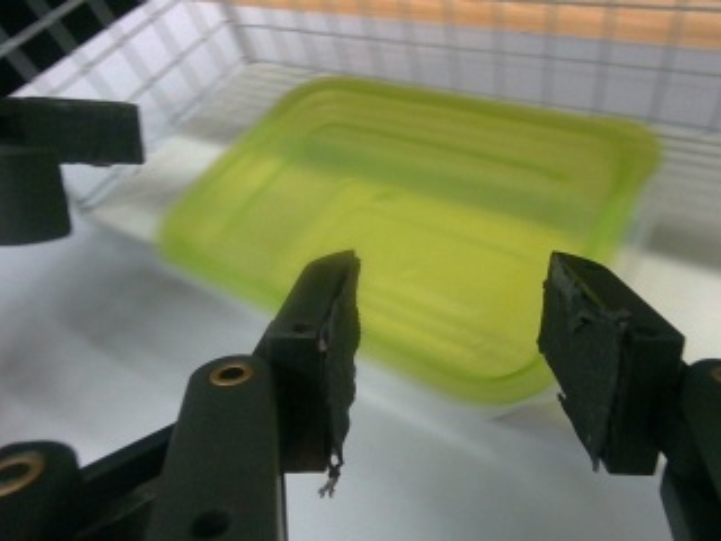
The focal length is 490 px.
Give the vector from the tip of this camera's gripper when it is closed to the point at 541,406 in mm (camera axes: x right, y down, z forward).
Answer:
(43, 40, 50)

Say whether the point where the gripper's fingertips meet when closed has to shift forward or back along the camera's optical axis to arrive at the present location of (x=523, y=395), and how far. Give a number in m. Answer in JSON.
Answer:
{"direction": "forward", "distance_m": 0.051}

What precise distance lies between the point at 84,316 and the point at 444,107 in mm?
213

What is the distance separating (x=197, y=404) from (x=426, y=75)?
0.27 meters

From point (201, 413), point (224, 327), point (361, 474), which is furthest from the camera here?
point (224, 327)

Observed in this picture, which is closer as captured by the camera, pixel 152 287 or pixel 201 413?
pixel 201 413

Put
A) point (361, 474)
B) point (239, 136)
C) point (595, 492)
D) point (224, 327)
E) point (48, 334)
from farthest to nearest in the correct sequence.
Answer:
1. point (239, 136)
2. point (48, 334)
3. point (224, 327)
4. point (361, 474)
5. point (595, 492)

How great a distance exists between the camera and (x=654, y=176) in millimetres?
201

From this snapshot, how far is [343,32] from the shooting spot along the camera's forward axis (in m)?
0.35

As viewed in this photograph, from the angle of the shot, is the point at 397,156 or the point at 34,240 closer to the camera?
the point at 34,240

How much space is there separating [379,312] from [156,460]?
5.32 inches

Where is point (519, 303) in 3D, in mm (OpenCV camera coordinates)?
(61, 12, 183)

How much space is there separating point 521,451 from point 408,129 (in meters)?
0.17

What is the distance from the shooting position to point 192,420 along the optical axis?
0.06m

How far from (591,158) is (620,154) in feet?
0.04

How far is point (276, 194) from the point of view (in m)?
0.26

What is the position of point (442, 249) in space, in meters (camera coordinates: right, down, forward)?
(0.036, -0.009, 0.208)

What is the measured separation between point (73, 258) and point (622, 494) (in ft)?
0.96

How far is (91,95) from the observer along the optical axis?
0.40 metres

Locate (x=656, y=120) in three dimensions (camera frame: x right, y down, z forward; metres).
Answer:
(0.141, -0.071, 0.220)

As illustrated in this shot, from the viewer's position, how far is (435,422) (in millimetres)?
179

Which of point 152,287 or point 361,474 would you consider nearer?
point 361,474

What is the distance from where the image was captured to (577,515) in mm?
149

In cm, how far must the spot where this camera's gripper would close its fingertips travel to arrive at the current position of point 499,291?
8.5

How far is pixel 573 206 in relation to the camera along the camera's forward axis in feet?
0.66

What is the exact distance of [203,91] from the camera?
34.7 centimetres

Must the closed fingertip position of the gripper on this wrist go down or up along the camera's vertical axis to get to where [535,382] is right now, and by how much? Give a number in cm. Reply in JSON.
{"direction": "down", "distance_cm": 3.2}
